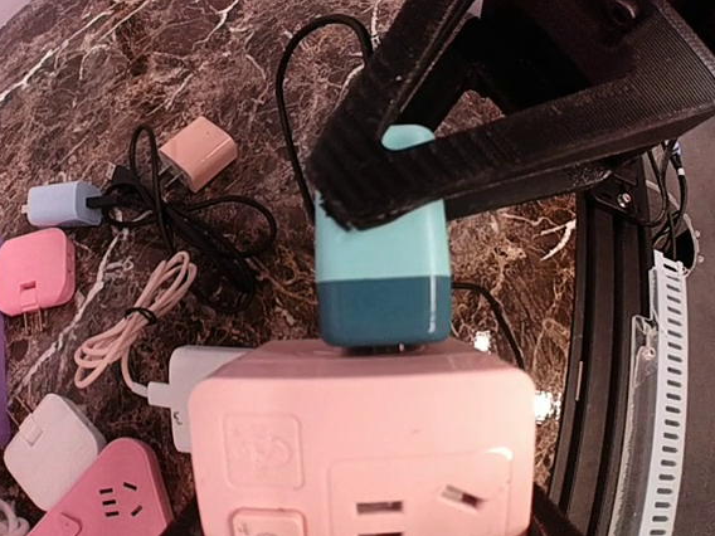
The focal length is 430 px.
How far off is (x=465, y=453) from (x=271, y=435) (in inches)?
1.23

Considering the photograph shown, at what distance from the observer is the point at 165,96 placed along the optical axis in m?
0.33

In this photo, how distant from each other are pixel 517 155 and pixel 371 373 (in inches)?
1.77

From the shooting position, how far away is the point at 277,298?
0.27 metres

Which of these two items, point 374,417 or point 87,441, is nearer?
point 374,417

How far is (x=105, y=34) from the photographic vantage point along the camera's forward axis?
365mm

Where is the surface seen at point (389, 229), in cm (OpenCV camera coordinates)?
(0.6, -0.7, 8.1)

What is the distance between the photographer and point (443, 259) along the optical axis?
8.1 cm

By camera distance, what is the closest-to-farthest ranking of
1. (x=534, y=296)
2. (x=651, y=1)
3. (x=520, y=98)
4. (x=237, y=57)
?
(x=651, y=1) < (x=520, y=98) < (x=534, y=296) < (x=237, y=57)

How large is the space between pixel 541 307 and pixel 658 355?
0.12 m

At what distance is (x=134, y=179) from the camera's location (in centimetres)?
26.6

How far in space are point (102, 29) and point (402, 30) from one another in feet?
1.53

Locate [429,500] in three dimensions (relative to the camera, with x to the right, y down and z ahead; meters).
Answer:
(0.012, 0.038, 0.063)

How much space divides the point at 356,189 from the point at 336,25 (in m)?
0.40

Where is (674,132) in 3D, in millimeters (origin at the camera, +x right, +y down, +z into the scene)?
(60, -25, 64)

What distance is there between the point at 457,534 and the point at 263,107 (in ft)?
1.12

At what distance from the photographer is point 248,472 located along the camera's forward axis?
63mm

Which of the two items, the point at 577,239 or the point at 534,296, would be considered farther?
the point at 577,239

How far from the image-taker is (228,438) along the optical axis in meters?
0.06

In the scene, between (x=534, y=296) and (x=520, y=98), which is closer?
(x=520, y=98)

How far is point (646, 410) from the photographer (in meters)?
0.26

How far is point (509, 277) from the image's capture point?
0.30 meters

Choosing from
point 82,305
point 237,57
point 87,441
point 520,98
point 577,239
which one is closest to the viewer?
point 520,98
